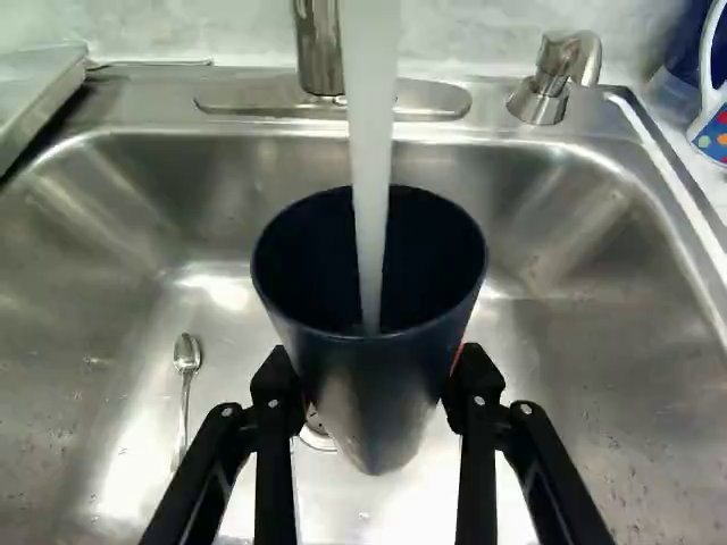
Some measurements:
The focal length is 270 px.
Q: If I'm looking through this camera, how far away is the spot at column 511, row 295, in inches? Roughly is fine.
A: about 14 inches
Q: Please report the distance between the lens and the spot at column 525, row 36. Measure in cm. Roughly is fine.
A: about 27 centimetres
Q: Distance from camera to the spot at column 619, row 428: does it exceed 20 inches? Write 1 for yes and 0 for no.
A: 0
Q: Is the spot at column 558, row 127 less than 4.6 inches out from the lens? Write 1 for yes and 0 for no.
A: 0
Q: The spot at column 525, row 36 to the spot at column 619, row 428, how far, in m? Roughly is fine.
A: about 0.38 metres
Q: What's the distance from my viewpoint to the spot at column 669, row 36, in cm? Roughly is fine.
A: about 25 centimetres
